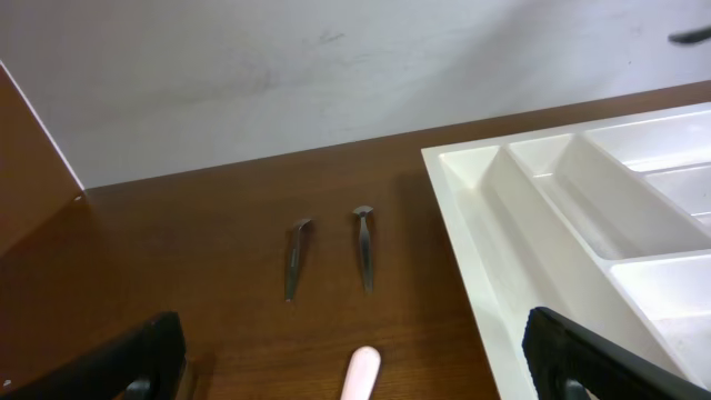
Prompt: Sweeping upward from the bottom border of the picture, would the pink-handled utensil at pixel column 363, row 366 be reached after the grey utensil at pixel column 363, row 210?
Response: no

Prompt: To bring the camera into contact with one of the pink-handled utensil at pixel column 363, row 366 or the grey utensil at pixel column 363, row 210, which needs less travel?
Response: the pink-handled utensil

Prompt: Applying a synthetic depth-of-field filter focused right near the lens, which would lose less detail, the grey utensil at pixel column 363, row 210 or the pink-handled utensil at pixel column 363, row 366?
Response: the pink-handled utensil

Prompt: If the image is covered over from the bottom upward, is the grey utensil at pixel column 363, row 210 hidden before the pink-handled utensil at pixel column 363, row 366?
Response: no

